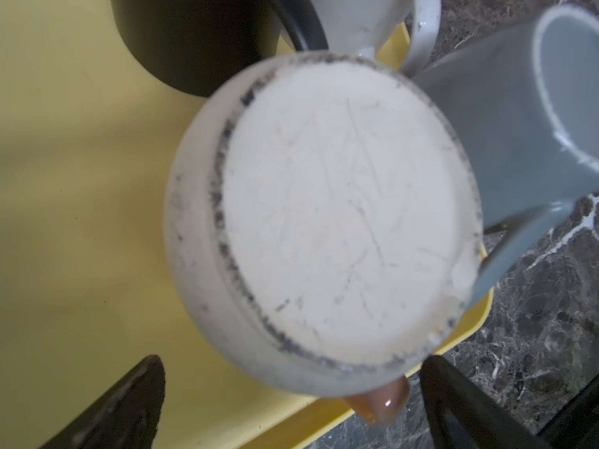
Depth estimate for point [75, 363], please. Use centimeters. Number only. 11.0
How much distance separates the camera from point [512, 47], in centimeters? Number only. 8.1
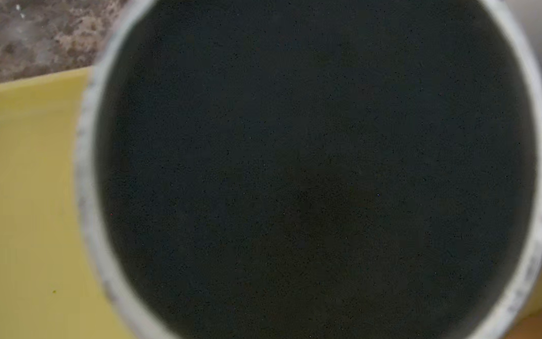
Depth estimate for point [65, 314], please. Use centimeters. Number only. 16.2
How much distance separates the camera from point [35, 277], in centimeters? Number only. 16.6
